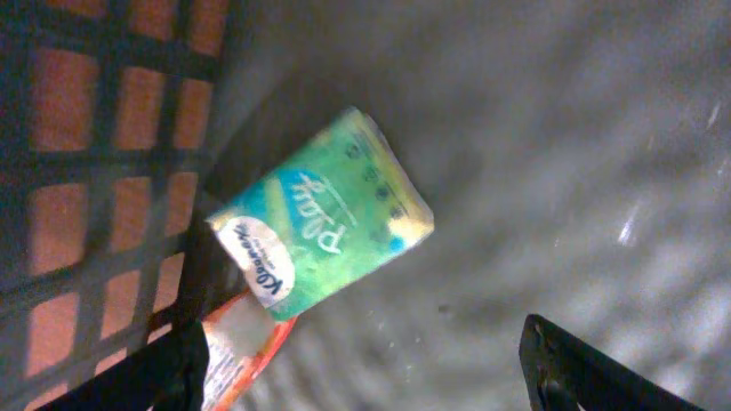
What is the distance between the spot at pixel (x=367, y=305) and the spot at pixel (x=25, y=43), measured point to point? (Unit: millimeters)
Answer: 142
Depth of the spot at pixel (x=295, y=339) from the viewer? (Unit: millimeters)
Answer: 180
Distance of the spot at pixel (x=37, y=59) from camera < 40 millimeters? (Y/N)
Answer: N.
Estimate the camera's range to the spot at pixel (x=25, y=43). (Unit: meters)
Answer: 0.085
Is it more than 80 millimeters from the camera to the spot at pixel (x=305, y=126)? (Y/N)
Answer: Y.
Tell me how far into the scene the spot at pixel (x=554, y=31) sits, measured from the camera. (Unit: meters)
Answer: 0.132
